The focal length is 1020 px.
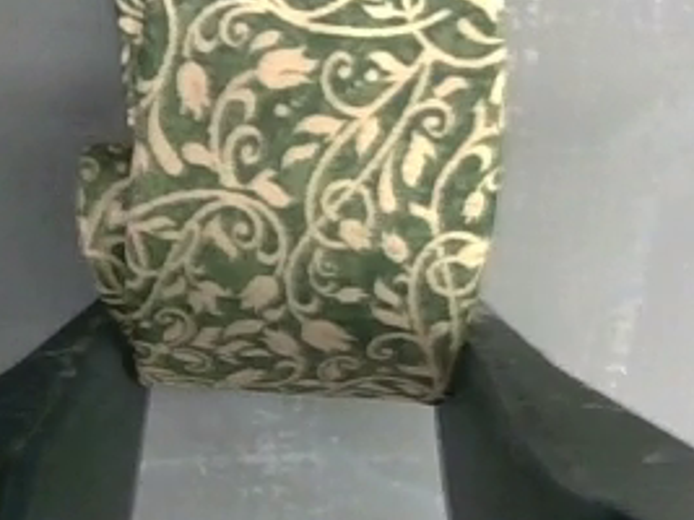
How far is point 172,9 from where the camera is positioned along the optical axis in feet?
0.363

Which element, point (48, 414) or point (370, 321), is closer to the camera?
point (48, 414)

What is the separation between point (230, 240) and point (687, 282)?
0.079 meters

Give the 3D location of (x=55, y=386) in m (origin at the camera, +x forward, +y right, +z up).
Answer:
(0.103, -0.030, -0.013)

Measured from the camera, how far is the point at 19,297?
15.0 cm

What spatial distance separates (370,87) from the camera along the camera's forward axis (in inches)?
4.37

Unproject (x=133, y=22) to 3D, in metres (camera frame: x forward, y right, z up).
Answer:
(0.118, -0.025, 0.028)

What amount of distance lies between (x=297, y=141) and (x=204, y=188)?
1.2cm

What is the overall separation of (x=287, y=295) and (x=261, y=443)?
52 millimetres

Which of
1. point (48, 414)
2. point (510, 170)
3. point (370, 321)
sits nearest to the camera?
point (48, 414)

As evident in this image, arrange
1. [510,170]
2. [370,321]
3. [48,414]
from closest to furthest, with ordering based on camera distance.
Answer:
1. [48,414]
2. [370,321]
3. [510,170]

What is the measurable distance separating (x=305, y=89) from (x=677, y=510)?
5.8 cm

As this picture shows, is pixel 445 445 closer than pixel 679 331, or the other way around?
pixel 445 445

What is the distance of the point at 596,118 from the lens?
0.486 ft

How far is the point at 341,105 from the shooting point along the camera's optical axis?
4.37 inches

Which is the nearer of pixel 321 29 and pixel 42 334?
pixel 321 29

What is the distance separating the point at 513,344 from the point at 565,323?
4.2 cm

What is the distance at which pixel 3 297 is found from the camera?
0.491 ft

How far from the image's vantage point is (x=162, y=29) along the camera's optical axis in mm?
111

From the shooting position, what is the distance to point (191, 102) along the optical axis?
0.111m

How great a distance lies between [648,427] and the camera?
96mm

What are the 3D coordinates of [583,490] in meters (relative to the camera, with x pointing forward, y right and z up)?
(0.080, 0.018, -0.017)
